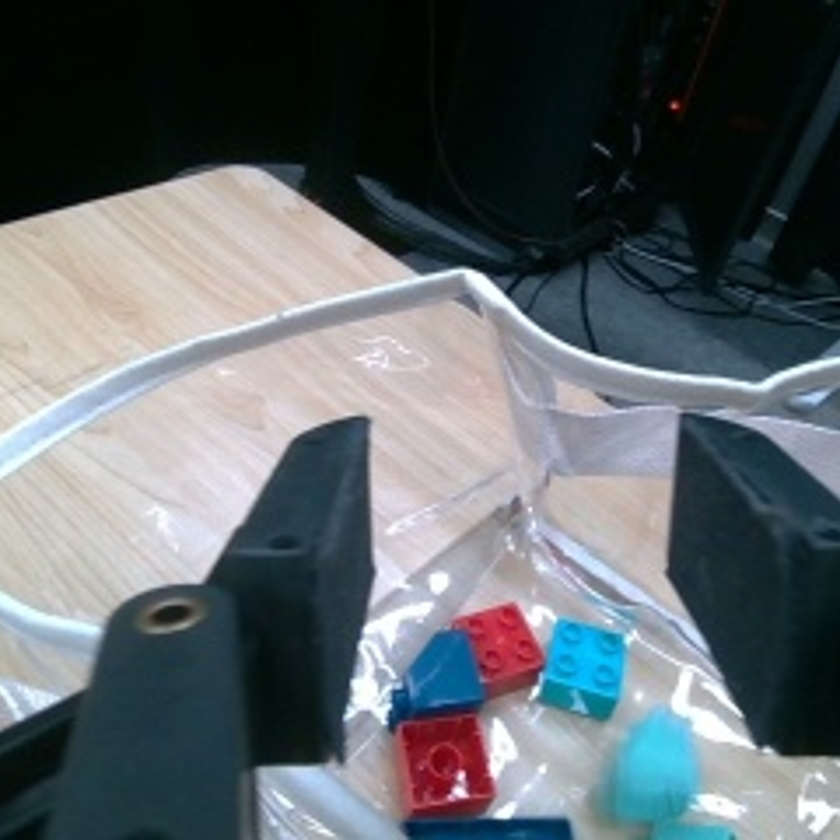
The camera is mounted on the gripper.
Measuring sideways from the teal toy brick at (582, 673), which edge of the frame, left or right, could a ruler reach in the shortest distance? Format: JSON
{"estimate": "right"}

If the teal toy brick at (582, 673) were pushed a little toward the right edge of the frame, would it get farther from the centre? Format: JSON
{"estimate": "yes"}

